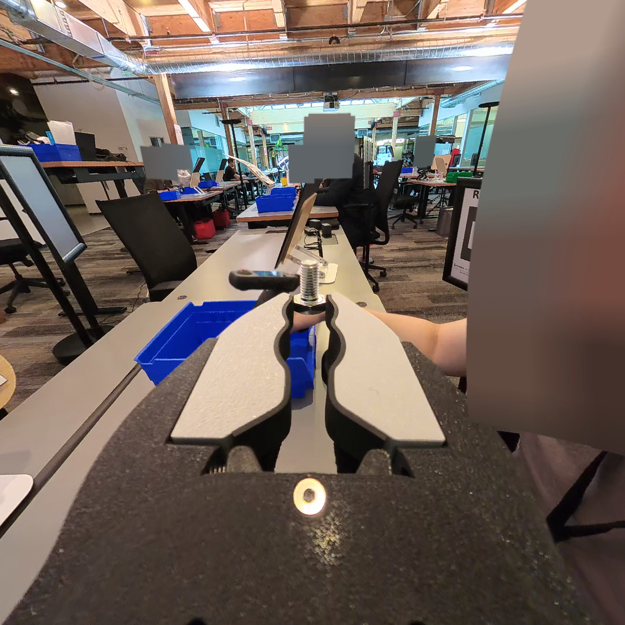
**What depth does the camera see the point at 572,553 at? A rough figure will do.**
27 cm

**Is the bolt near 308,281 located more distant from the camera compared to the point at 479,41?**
No

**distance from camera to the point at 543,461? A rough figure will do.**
31 cm

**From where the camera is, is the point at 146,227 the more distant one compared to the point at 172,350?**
Yes

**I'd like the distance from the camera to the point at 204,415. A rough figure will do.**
7 cm

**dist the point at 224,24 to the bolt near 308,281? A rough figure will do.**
653 cm

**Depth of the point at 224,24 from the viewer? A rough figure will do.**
435 cm

